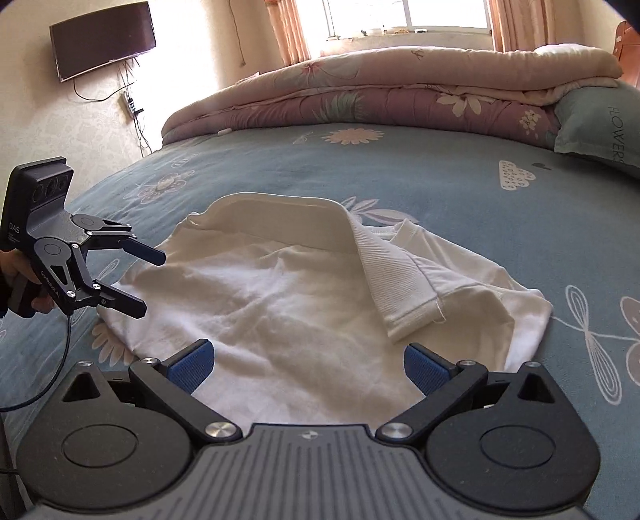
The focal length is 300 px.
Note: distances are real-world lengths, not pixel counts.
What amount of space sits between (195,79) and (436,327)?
8.180 feet

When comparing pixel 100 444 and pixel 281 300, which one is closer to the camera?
pixel 100 444

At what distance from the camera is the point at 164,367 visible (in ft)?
0.303

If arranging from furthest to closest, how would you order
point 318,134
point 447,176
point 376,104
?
point 376,104
point 318,134
point 447,176

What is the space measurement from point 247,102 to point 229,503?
1063mm

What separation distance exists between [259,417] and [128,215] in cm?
44.9

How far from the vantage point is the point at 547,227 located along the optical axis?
25.0 cm

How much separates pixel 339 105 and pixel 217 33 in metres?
2.141

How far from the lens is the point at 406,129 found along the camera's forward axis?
525 mm

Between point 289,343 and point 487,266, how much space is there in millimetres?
167

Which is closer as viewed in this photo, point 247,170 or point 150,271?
point 150,271

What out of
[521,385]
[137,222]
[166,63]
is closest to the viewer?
[521,385]

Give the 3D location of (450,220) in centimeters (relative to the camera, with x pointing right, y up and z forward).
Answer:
(14.6, 5.7, 28.4)

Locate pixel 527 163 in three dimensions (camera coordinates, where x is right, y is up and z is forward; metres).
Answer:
(0.346, 0.179, 0.357)

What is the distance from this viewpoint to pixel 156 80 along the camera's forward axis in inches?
61.71

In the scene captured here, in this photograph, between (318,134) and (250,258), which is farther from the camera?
(318,134)

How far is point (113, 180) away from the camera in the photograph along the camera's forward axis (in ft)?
2.201

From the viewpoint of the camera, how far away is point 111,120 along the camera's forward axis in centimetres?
141.8

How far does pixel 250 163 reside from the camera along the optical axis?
496mm

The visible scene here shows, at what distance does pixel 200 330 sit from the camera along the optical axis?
0.229 metres

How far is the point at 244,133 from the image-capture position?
68.3 centimetres

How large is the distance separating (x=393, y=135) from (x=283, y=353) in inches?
18.57

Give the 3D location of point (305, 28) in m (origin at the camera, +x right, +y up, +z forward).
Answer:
(-0.044, 2.088, 1.879)
